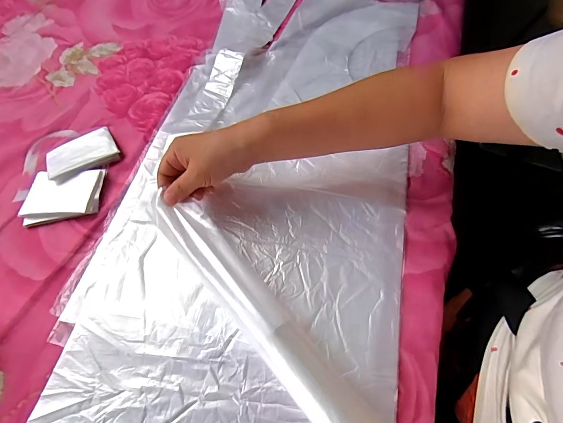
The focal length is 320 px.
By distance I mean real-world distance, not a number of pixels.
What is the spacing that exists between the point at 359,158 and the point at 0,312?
0.419m

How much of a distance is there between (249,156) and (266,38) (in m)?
0.305

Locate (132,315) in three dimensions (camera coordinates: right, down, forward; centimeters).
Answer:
(-14.8, 10.2, 32.0)

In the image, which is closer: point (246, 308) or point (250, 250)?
point (246, 308)

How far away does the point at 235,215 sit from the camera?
14.56 inches

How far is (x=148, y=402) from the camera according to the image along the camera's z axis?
0.283 m

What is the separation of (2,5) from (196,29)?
396mm

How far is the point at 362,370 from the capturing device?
28.5cm

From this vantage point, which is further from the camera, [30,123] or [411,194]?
[30,123]

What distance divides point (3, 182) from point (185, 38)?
34.0cm

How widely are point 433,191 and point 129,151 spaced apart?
0.383m

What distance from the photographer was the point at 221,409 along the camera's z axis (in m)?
0.278

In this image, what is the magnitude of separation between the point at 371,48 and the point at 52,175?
0.475 m

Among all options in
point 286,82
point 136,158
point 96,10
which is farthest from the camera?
point 96,10

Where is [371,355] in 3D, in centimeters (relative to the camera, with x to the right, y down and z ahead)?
(8.1, 12.9, 29.0)

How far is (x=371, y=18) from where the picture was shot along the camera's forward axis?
1.746 ft

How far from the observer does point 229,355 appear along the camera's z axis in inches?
11.74

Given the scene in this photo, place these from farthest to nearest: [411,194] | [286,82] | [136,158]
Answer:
[286,82] → [136,158] → [411,194]

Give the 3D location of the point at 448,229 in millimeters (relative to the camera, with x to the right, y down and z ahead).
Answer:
(183, 19, 355)

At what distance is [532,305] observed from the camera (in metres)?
0.313

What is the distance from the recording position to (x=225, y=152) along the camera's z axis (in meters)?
0.312

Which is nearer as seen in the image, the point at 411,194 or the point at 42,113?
the point at 411,194

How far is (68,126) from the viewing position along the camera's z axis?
45.2cm
